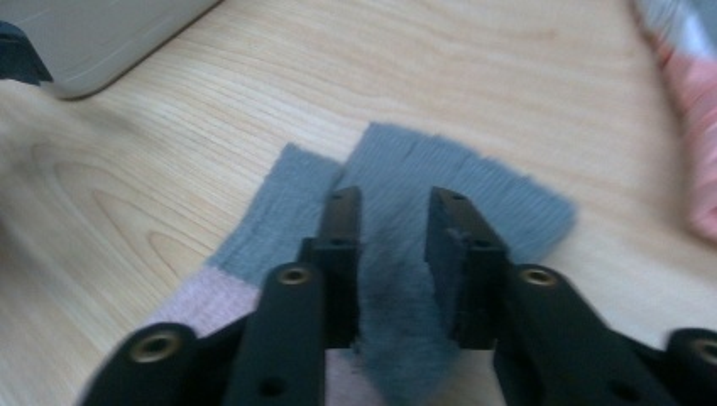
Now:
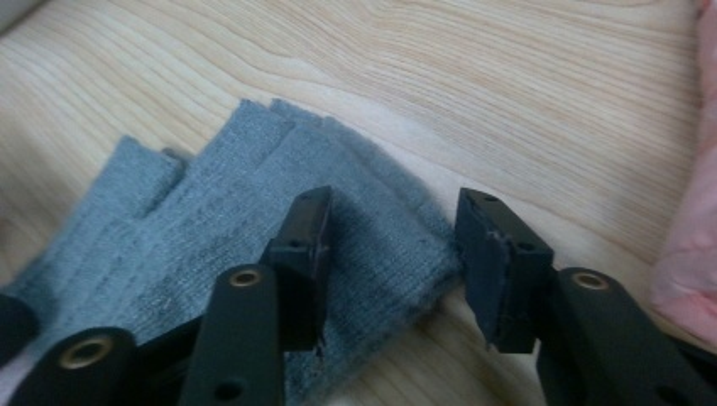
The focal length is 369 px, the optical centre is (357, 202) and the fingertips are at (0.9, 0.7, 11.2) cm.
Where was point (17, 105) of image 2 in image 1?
[136, 143]
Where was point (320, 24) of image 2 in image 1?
[396, 73]
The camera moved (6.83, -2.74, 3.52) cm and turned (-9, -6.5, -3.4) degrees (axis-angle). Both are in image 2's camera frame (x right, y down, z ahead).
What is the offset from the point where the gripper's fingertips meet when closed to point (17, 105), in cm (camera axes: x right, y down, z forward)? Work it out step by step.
In image 1: (136, 143)
Lens distortion: small
Without the rotation = (136, 143) rotated by (9, 6.5, 3.4) degrees = (188, 75)
Disparity in x = 188 - 17 = 171 px
Pixels from centre = 188 - 357 = -169 px
Depth = (focal length * move right - pixels from centre * move ahead) / disparity = (369 * 6.83 - (-169) * 3.52) / 171 = (2520.27 - (-594.88)) / 171 = 3115.15 / 171 = 18.2 cm
Right of the camera = (x - centre x) * depth / focal length = (17 - 357) * 18.2 / 369 = -16.8 cm
Down from the camera = (y - centre y) * depth / focal length = (105 - 202) * 18.2 / 369 = -4.8 cm
Offset = (right, down, depth) - fingertips = (-16.8, -4.8, 18.2) - (0.9, 0.7, 11.2) = (-17.7, -5.5, 7.0) cm
If I closed now, would that point be between the fingertips? no
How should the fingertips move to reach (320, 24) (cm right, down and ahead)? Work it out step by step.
In image 1: (396, 73)
Lens distortion: small
Without the rotation = (396, 73) rotated by (9, 6.5, 3.4) degrees = (454, 4)
Disparity in x = 454 - 320 = 134 px
Pixels from centre = 454 - 357 = 97 px
Depth = (focal length * move right - pixels from centre * move ahead) / disparity = (369 * 6.83 - 97 * 3.52) / 134 = (2520.27 - 341.44) / 134 = 2178.83 / 134 = 16.3 cm
Right of the camera = (x - centre x) * depth / focal length = (320 - 357) * 16.3 / 369 = -1.6 cm
Down from the camera = (y - centre y) * depth / focal length = (24 - 202) * 16.3 / 369 = -7.9 cm
Offset = (right, down, depth) - fingertips = (-1.6, -7.9, 16.3) - (0.9, 0.7, 11.2) = (-2.5, -8.6, 5.1) cm
If I closed now, would that point be between the fingertips? no
